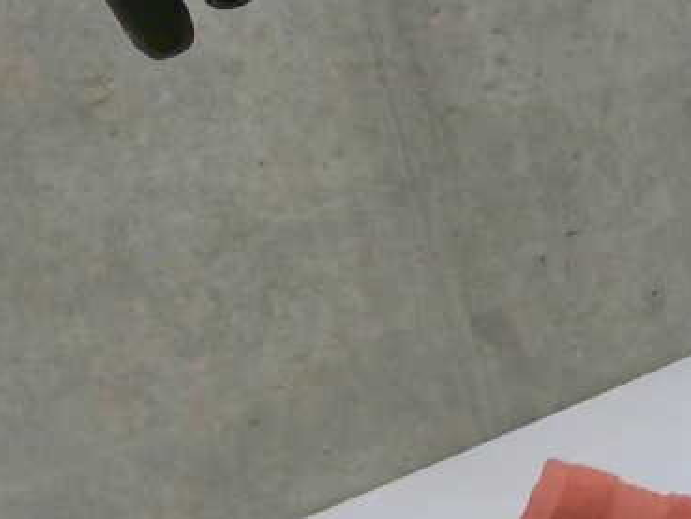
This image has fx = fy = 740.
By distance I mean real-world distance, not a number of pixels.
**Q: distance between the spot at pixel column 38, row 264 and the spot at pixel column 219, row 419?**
approximately 0.199 m

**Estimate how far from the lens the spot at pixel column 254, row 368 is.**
approximately 0.674 m

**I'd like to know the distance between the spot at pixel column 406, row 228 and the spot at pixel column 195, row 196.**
approximately 0.190 m

